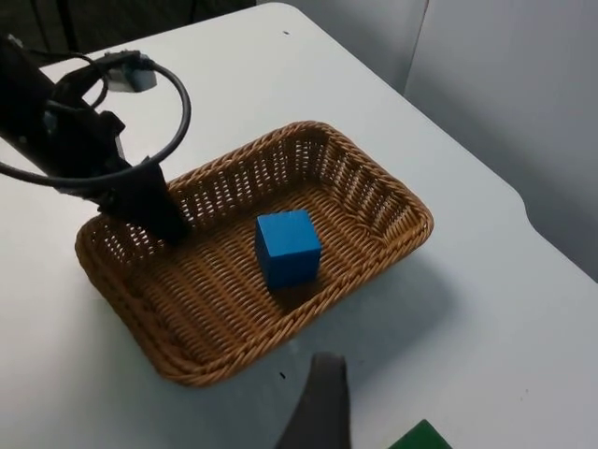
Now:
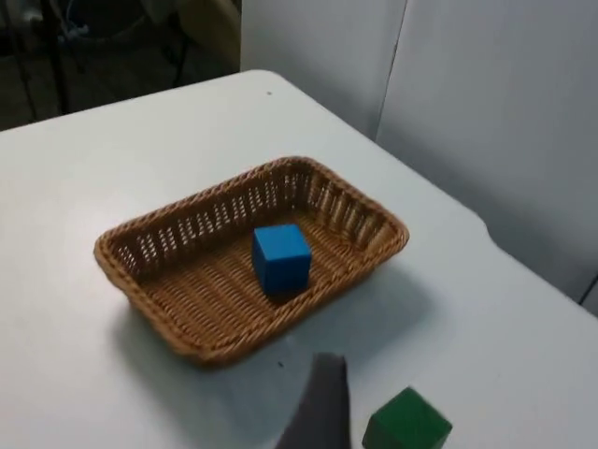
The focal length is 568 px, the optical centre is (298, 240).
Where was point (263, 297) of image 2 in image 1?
[267, 294]
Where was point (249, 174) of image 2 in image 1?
[254, 144]
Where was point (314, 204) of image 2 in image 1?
[328, 177]
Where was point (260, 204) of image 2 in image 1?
[267, 178]
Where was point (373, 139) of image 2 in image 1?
[401, 91]
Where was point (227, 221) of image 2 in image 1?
[229, 199]
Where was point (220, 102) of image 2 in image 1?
[228, 45]
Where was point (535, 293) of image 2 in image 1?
[575, 287]
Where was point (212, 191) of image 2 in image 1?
[212, 166]
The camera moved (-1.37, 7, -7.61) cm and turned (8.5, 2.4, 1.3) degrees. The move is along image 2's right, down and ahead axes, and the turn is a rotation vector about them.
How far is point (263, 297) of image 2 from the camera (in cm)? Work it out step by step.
Same point in image 1: (267, 294)
Lens distortion: small
Without the rotation = (267, 294) rotated by (-8.5, -2.4, -1.3) degrees = (244, 382)
Shift in y = 382 - 297 = 85 px
Pixels from centre = 382 - 240 = 142 px
Depth = (focal length * move down - pixels from centre * move ahead) / shift = (568 * 7 - 142 * (-7.61)) / 85 = (3976 - (-1080.62)) / 85 = 5056.62 / 85 = 59.5 cm
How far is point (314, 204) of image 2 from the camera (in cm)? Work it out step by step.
Same point in image 1: (328, 177)
Lens distortion: small
Without the rotation = (328, 177) rotated by (-8.5, -2.4, -1.3) degrees = (304, 261)
Shift in y = 261 - 204 = 57 px
Pixels from centre = 261 - 240 = 21 px
Depth = (focal length * move down - pixels from centre * move ahead) / shift = (568 * 7 - 21 * (-7.61)) / 57 = (3976 - (-159.81)) / 57 = 4135.81 / 57 = 72.6 cm
